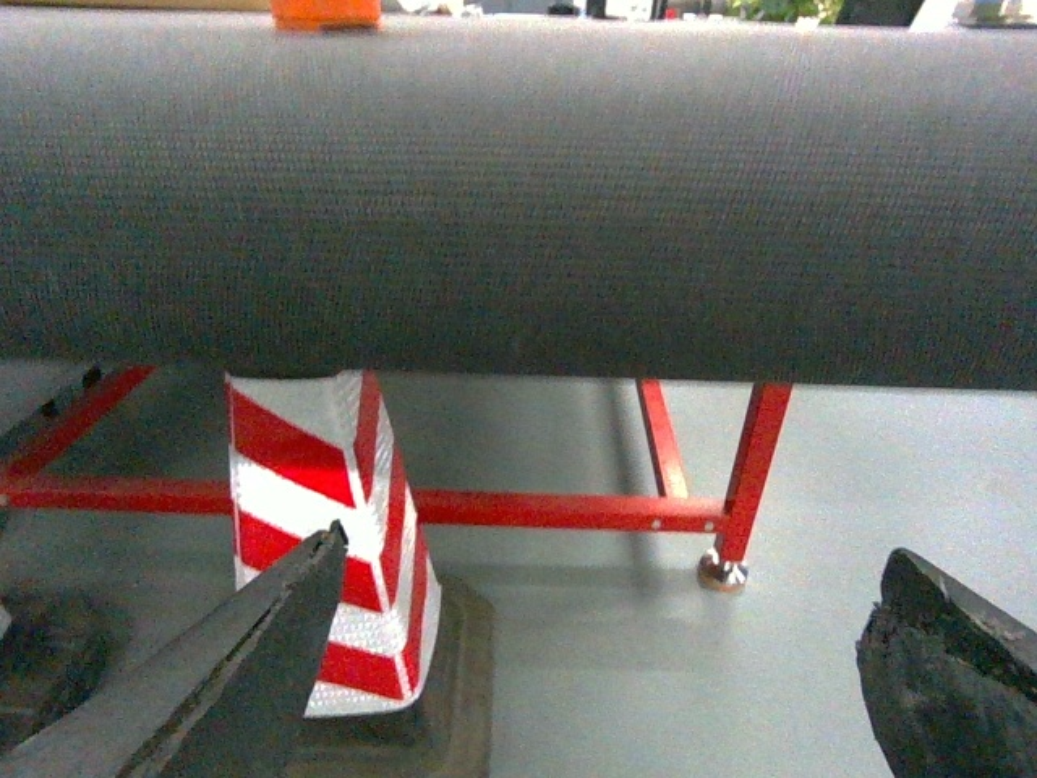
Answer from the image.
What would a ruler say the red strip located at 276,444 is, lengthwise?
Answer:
12cm.
